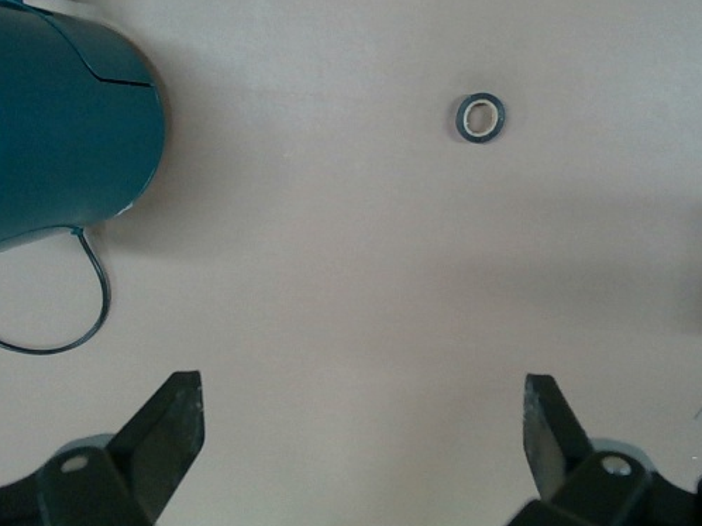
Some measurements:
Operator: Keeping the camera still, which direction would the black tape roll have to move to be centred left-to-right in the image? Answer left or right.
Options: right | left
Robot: left
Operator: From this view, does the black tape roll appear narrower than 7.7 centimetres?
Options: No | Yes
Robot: Yes
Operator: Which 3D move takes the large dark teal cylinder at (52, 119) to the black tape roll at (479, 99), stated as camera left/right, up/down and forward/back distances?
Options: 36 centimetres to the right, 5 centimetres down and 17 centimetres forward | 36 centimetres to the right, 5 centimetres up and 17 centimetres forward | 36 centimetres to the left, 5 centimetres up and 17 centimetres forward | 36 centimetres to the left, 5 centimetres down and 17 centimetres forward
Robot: 36 centimetres to the right, 5 centimetres up and 17 centimetres forward
